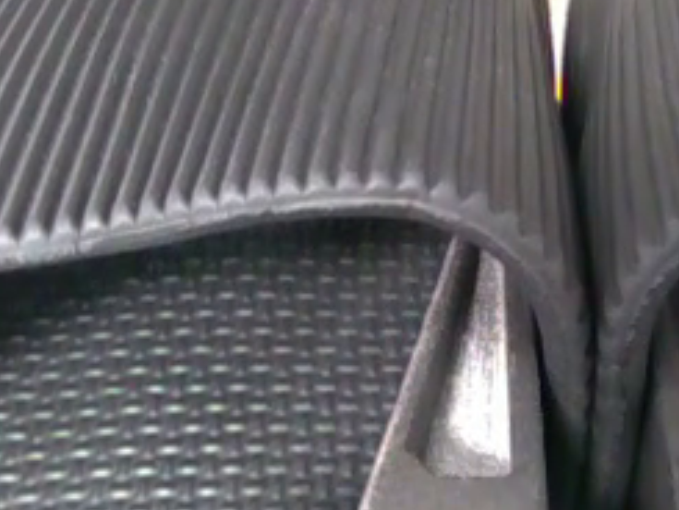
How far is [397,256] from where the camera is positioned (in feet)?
0.404

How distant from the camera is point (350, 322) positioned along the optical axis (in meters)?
0.119

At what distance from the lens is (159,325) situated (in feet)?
0.399

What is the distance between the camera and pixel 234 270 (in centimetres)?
12.5

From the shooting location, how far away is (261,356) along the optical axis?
11.8cm
